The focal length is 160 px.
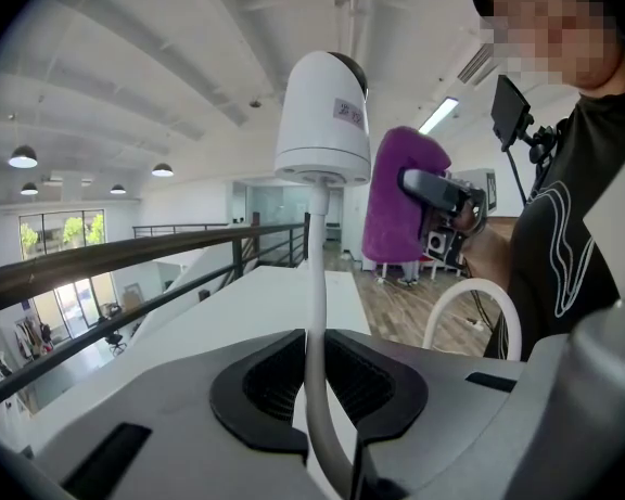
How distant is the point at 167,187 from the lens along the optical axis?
195.39 inches

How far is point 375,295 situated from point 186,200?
6683 mm

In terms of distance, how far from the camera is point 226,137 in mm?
4300

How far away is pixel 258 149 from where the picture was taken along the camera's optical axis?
4342 millimetres

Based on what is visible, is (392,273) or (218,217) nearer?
(392,273)

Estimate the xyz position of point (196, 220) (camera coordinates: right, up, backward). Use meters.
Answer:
(-4.113, 1.046, -5.130)

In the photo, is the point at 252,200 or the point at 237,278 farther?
the point at 252,200

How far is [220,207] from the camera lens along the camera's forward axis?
4925 mm

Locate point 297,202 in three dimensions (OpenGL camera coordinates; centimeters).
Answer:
(-57.1, 187.0, -627.0)

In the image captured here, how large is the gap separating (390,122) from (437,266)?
4049 millimetres

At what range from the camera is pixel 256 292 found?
2.554 feet

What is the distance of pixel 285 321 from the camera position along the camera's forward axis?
56.3cm

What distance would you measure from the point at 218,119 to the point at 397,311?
6184mm

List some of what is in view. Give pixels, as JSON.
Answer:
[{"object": "white cable", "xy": [314, 290]}]

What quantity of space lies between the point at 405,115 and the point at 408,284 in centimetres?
383.4

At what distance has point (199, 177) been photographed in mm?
4743

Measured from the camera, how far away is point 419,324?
1802 mm

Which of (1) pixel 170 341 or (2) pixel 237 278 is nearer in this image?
(1) pixel 170 341
